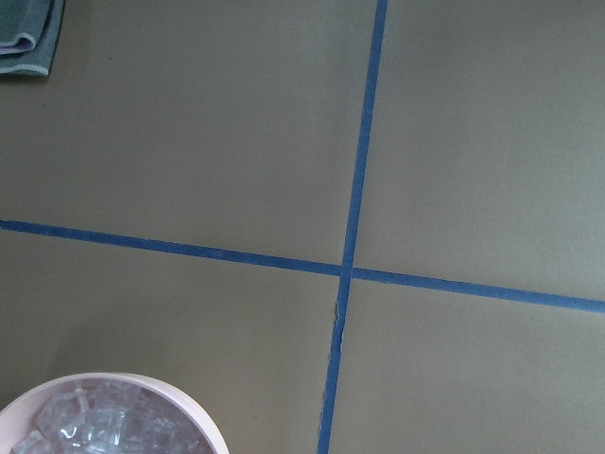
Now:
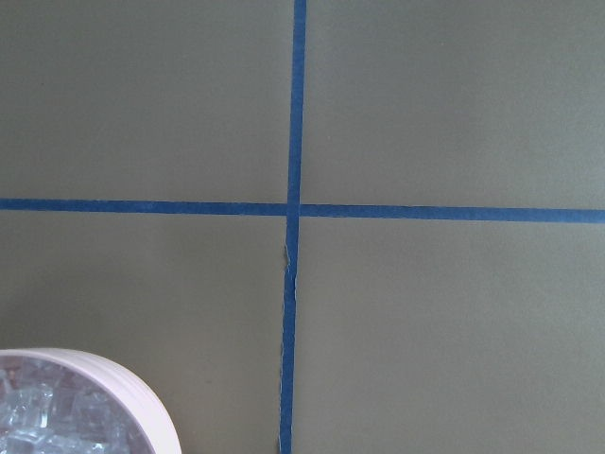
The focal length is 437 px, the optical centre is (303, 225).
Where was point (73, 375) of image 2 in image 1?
[148, 400]
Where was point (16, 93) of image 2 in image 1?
[113, 141]
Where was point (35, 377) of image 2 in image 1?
[114, 399]
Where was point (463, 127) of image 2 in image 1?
[499, 218]
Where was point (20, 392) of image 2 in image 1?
[97, 411]
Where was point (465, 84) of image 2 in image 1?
[503, 182]
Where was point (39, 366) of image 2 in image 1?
[122, 389]
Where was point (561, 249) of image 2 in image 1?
[574, 332]
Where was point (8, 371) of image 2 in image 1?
[84, 390]
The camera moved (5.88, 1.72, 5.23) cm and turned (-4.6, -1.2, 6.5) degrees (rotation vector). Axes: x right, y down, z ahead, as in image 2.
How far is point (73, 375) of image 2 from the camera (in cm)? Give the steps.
Same point in image 1: (148, 400)
Lens distortion: small
With the camera's turn undone = (148, 400) rotated by (4.6, 1.2, -6.5) degrees = (181, 375)
Shift in x = 181 − 73 = 108 px
Pixels from centre = 181 − 303 = -122 px
Depth = (focal length × move right − pixels from centre × move ahead) / shift = (437 × 5.88 − (-122) × 5.23) / 108 = (2569.56 − (-638.06)) / 108 = 3207.62 / 108 = 29.7 cm
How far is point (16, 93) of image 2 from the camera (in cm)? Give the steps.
Same point in image 1: (113, 141)
Lens distortion: small
With the camera's turn undone = (113, 141) rotated by (4.6, 1.2, -6.5) degrees = (110, 127)
Shift in x = 110 − 16 = 94 px
Pixels from centre = 110 − 303 = -193 px
Depth = (focal length × move right − pixels from centre × move ahead) / shift = (437 × 5.88 − (-193) × 5.23) / 94 = (2569.56 − (-1009.39)) / 94 = 3578.95 / 94 = 38.1 cm
